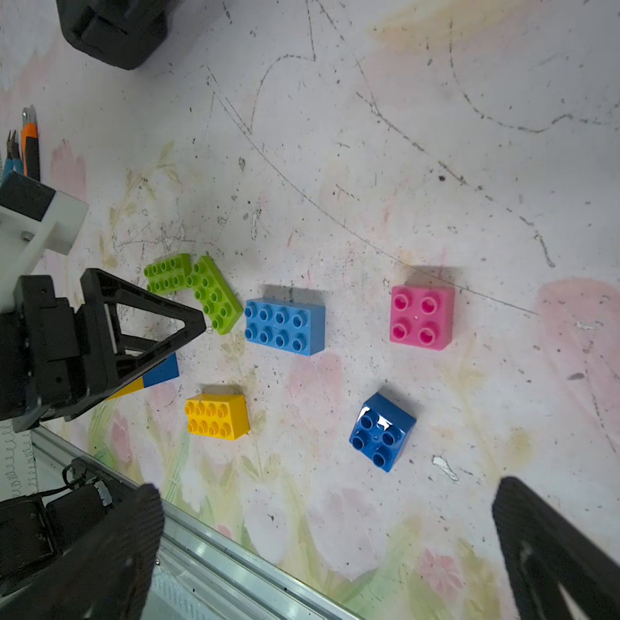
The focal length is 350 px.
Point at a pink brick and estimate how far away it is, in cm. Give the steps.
Location: (421, 315)
Endpoints: (390, 316), (453, 319)
Span in pixels = sqrt((453 - 390)**2 + (319 - 316)**2) = 63 px
Real span ~ 3.5 cm
Depth = focal length * real span / span in pixels = 350 * 3.5 / 63 = 19.4 cm
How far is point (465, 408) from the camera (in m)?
0.209
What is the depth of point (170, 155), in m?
0.340
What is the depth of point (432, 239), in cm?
20.9
